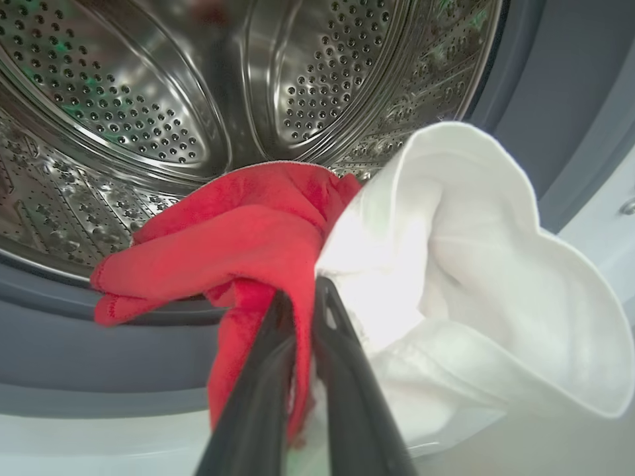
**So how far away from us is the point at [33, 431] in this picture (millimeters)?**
175mm

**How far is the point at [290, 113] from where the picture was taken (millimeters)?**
419mm

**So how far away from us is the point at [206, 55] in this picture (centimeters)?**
37.2cm

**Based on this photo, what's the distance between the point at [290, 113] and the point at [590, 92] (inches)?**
14.3in

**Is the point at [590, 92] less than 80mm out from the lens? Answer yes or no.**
no

